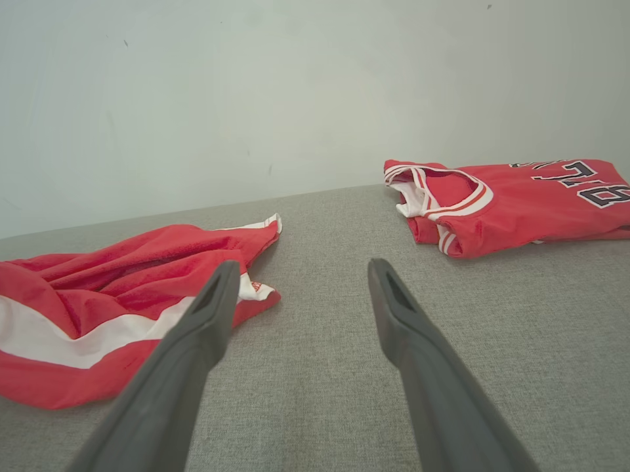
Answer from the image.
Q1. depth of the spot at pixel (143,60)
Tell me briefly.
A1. I'd estimate 54.3 centimetres.

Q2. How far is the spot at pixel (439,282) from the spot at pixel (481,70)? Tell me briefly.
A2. 44.8 centimetres

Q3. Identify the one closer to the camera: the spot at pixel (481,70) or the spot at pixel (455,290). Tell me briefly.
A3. That would be the spot at pixel (455,290).

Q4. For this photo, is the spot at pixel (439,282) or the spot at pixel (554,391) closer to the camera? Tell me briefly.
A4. The spot at pixel (554,391) is nearer.

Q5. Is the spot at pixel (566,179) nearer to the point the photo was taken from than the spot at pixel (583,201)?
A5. Nope.

